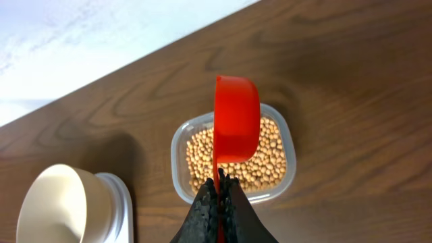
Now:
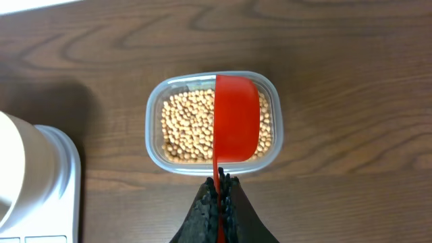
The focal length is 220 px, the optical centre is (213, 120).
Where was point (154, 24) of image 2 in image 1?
[177, 73]
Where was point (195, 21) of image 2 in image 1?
[210, 63]
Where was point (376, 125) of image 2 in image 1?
[415, 132]
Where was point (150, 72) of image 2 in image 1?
[178, 115]
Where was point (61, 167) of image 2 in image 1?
[117, 207]
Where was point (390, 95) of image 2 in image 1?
[427, 95]
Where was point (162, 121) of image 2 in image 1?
[187, 159]
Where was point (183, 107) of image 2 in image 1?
[204, 144]
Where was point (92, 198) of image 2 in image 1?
[143, 233]
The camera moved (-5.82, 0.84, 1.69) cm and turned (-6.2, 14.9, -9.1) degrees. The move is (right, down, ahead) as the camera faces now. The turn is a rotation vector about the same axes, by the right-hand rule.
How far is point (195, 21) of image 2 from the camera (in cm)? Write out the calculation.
In image 1: (210, 63)
Lens distortion: small
Corrected for the turn = (210, 63) rotated by (6.2, -14.9, 9.1) degrees = (162, 30)
Shift in x = 162 - 195 = -33 px
Pixels from centre = 162 - 213 = -51 px
Depth = (focal length * move right - pixels from centre * move ahead) / shift = (220 * (-5.82) - (-51) * 1.69) / (-33) = (-1280.4 - (-86.19)) / (-33) = -1194.21 / (-33) = 36.2 cm
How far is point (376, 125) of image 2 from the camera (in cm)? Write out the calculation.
In image 1: (415, 132)
Lens distortion: small
Corrected for the turn = (415, 132) rotated by (6.2, -14.9, 9.1) degrees = (326, 130)
Shift in x = 326 - 376 = -50 px
Pixels from centre = 326 - 213 = 113 px
Depth = (focal length * move right - pixels from centre * move ahead) / shift = (220 * (-5.82) - 113 * 1.69) / (-50) = (-1280.4 - 190.97) / (-50) = -1471.37 / (-50) = 29.4 cm
